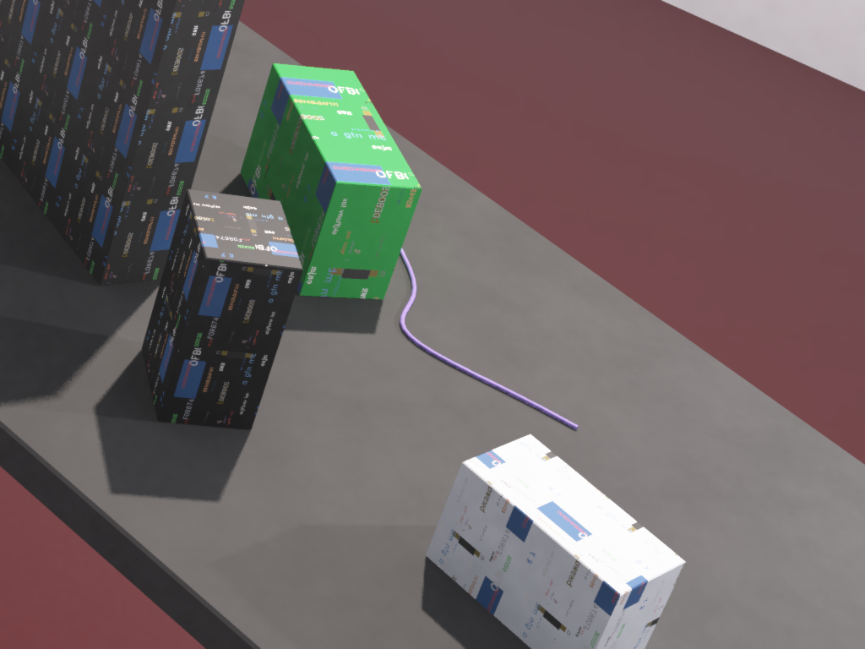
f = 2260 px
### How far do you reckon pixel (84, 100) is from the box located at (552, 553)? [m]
0.46 meters.

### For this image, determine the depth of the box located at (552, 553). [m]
1.34 meters.

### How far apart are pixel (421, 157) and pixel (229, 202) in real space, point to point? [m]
0.42 meters.

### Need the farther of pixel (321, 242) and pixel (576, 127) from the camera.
Pixel (576, 127).

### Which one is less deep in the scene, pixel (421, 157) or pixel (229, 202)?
Pixel (229, 202).

